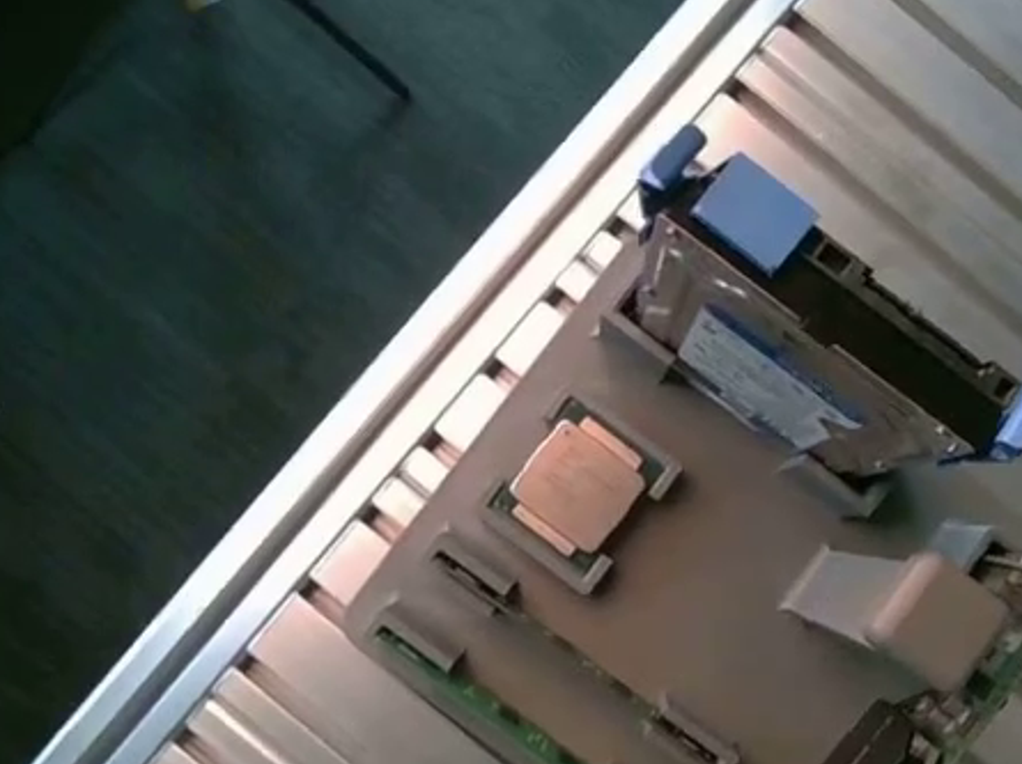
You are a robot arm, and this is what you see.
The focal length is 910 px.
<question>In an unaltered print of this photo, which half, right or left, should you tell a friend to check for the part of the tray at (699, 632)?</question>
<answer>Right.</answer>
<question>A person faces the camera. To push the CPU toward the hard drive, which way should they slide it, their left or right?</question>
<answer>Left.</answer>
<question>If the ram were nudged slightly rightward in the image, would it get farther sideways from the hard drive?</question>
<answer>No.</answer>
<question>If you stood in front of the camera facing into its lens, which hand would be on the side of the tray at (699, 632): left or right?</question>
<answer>Left.</answer>
